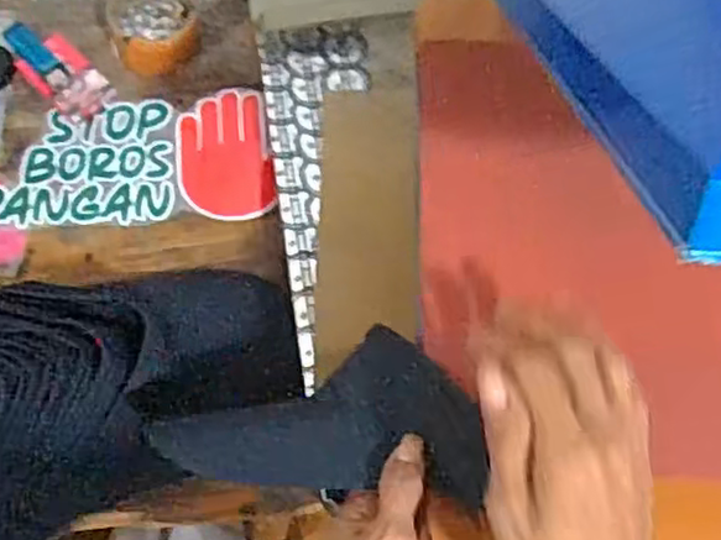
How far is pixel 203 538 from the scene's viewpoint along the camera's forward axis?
126.7 centimetres

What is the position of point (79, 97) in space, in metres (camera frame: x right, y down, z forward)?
(-0.262, -0.162, 0.745)

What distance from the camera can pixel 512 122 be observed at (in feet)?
1.74

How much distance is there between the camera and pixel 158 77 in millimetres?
786

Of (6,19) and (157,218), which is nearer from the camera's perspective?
(157,218)

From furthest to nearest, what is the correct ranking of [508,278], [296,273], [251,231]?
[251,231] > [296,273] > [508,278]

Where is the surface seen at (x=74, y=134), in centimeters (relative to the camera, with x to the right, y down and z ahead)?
(-26.6, -12.8, 74.4)

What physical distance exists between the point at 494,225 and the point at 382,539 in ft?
0.67

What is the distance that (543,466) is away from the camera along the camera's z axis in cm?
37.5

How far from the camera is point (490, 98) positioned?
533mm

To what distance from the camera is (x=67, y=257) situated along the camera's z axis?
27.15 inches

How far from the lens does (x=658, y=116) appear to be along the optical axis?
20.05 inches

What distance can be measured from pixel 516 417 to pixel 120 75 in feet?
1.92

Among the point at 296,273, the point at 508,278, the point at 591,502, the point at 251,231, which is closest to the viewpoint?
the point at 591,502

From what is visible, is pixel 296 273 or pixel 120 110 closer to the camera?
pixel 296 273

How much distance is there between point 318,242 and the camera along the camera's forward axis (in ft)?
2.21

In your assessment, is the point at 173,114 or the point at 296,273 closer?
the point at 296,273

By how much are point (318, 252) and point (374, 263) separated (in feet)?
0.15

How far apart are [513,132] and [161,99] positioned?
395mm

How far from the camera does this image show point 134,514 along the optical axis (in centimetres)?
60.4

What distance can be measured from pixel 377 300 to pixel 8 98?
0.41 m

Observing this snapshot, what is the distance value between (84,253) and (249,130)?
19.3 centimetres

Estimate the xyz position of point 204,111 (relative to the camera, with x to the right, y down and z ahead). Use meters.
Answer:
(-0.148, -0.149, 0.770)
